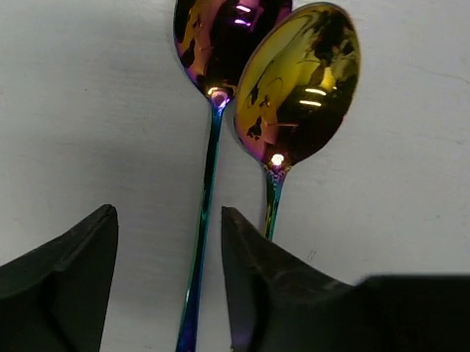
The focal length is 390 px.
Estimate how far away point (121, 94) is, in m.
0.156
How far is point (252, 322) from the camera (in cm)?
8.0
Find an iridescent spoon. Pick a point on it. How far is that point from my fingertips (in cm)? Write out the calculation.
Where the fingertips would meet: pixel (168, 215), depth ≈ 14.9 cm
Iridescent spoon: pixel (299, 80), depth ≈ 12.1 cm
Ahead = object depth − fingertip depth = 12.1 − 14.9 = -2.8 cm
Right of the fingertips ≈ 4.2 cm
Down from the fingertips ≈ -4.5 cm
Total distance = √(ahead² + right² + down²) = √((-2.8)² + 4.2² + (-4.5)²) = 6.8 cm
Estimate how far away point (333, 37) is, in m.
0.114
